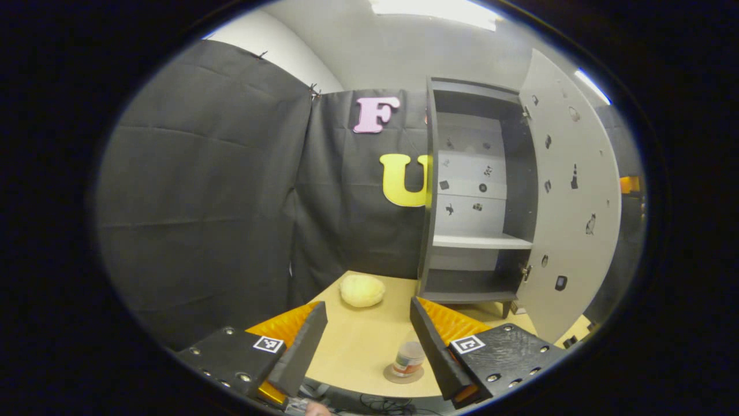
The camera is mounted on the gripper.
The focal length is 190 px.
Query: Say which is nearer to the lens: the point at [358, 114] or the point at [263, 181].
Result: point at [263, 181]
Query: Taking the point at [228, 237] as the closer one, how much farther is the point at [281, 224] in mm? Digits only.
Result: 275
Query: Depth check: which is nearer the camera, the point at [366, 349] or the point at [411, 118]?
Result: point at [366, 349]
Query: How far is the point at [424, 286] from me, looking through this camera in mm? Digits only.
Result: 488
